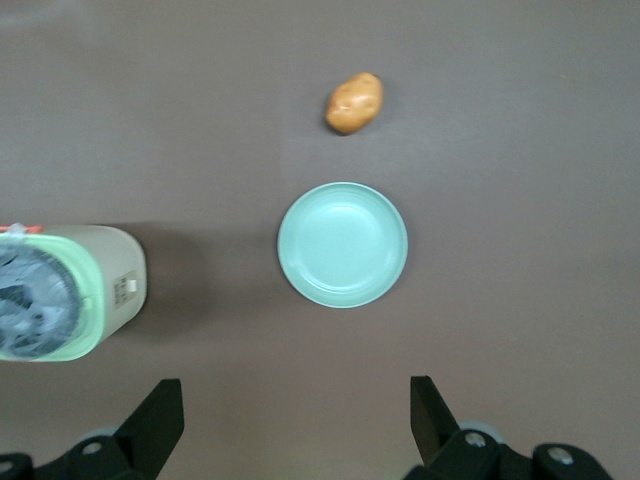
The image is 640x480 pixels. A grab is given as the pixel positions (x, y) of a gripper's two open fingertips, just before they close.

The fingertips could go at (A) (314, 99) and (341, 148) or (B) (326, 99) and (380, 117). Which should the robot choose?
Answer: B

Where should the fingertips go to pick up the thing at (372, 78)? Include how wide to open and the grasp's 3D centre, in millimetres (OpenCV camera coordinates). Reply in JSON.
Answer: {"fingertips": [[338, 80], [370, 130]], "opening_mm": 85, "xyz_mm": [45, -200, 567]}

